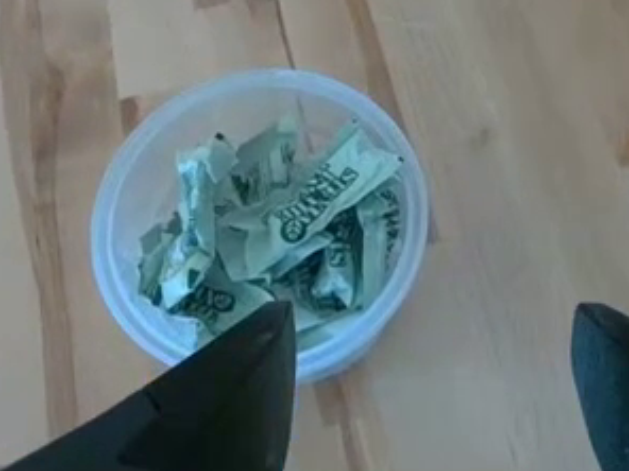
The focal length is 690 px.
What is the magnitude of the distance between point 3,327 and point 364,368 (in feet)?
0.512

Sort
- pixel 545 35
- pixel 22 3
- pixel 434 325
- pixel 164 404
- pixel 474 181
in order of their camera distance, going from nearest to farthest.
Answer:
pixel 164 404
pixel 434 325
pixel 474 181
pixel 545 35
pixel 22 3

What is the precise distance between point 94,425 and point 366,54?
0.952 ft

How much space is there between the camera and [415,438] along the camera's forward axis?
0.268 metres

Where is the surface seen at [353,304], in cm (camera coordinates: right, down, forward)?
(1.3, 2.3, 22.9)

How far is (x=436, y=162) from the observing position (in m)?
0.309

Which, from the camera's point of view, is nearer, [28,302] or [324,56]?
[28,302]

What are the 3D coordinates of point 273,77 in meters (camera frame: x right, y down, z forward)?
(-0.014, -0.054, 0.235)

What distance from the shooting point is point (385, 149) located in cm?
22.2

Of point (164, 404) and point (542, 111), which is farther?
point (542, 111)

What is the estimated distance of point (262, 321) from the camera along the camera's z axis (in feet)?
0.322

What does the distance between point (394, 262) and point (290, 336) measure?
0.117m

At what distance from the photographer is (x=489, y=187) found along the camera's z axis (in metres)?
0.301

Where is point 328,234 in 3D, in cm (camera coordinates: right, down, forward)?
(0.5, -0.1, 22.5)

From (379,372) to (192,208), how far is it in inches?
4.29

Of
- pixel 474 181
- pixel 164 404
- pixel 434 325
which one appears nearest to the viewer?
pixel 164 404

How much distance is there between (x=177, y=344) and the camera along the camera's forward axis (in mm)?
208

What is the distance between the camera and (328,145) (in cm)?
23.8

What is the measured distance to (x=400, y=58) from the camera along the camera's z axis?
1.087 ft

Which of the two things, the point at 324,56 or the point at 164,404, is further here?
the point at 324,56

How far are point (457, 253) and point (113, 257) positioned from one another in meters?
0.144

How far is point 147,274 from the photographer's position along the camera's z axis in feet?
0.740

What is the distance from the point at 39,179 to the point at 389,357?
0.183 meters
